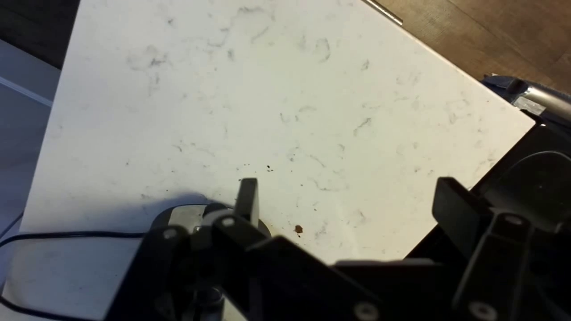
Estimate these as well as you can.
**Question:** For this image, determine the depth of the spot at pixel (17, 167). I need it in cm.
**Answer:** ~76.9 cm.

**Question:** Could you estimate how far the spot at pixel (424, 149) is from the camera? I need it in cm.
**Answer:** ~39.6 cm.

**Question:** camera to the spot at pixel (38, 97) distance pls
I need it in cm.
**Answer:** ~100.7 cm.

**Question:** The spot at pixel (439, 15) or the spot at pixel (496, 154): which one is farther away from the camera?
**Answer:** The spot at pixel (439, 15).

**Question:** Give me the depth of the spot at pixel (394, 125). I need it in cm.
**Answer:** ~37.8 cm.

**Question:** From the camera, how far is the spot at pixel (264, 207)? I need it in cm.
**Answer:** ~42.1 cm.

